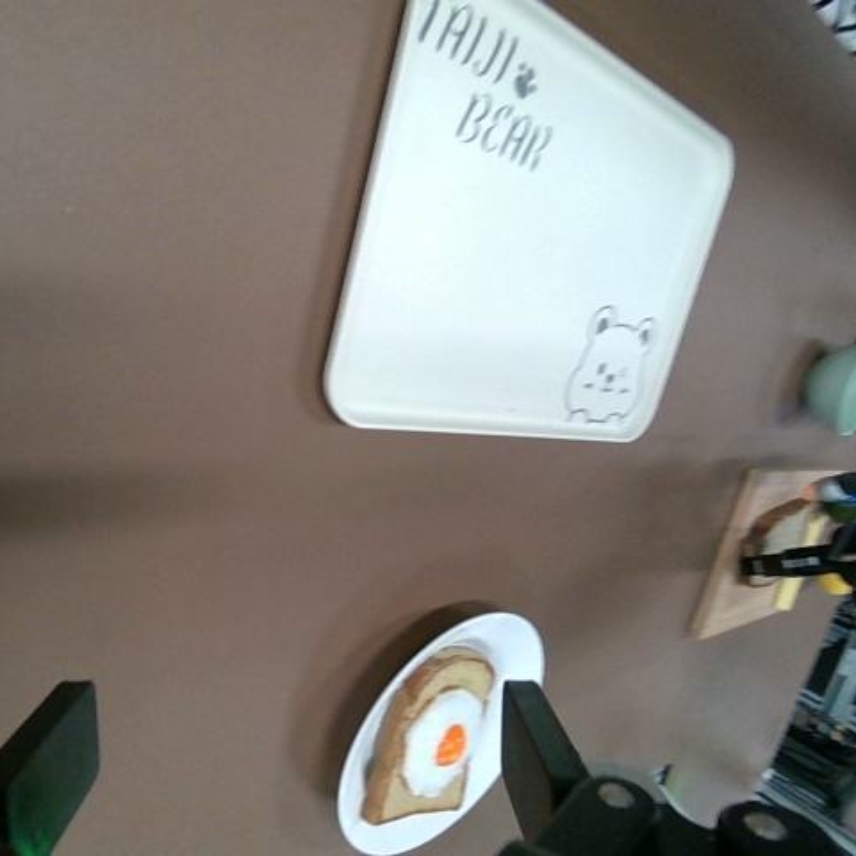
> The egg slice: how far in front of the fingers, along the direction the hand points (centimeters)? Roughly is fine.
37 cm
> Give the along-axis distance from the fingertip plane to the white plate at (x=503, y=637). (in centimeters) Roughly is fine.
40 cm
> In the gripper's own coordinates, how far up or down is the egg slice from its approach axis (centimeters)? Roughly is fine.
Down: 21 cm
> Left or right: which way must the jaws travel to line up with the egg slice?
Right
